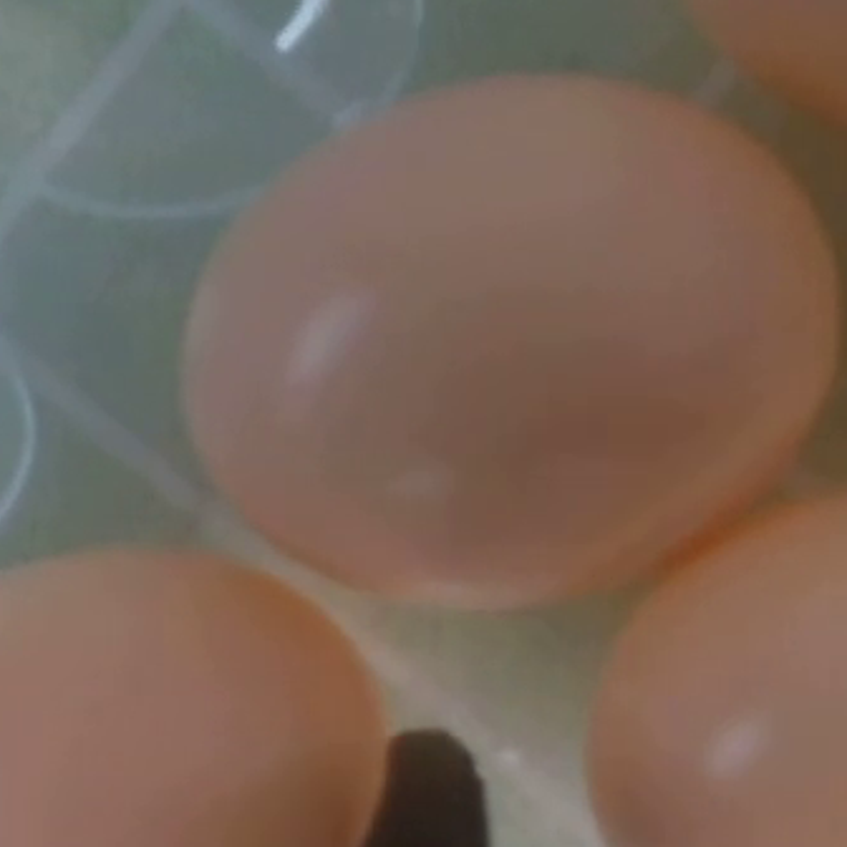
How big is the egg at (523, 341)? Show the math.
True size ≈ 5.2 cm
Edge pixels: (187, 341), (835, 341)
Size in the image = 835 − 187 = 648 px
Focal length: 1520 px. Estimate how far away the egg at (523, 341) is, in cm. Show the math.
Distance from the camera = focal length × true size ÷ size in the image = 1520 × 5.2 ÷ 648 = 12.2 cm
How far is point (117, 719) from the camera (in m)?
0.121
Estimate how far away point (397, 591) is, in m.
0.125
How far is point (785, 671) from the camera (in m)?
0.114
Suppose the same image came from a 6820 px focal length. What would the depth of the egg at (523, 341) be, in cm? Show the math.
Distance from the camera = focal length × true size ÷ size in the image = 6820 × 5.2 ÷ 648 = 54.7 cm
